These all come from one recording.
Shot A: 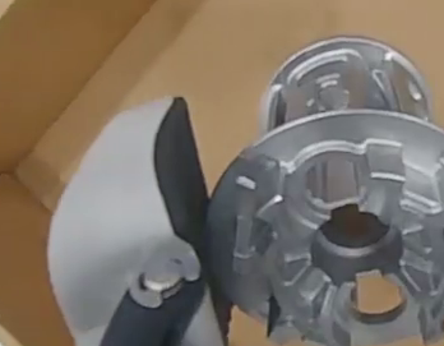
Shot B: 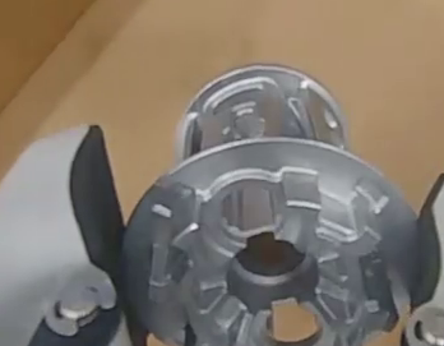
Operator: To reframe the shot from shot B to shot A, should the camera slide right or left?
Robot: left
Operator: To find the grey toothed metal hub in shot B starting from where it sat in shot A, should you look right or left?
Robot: left
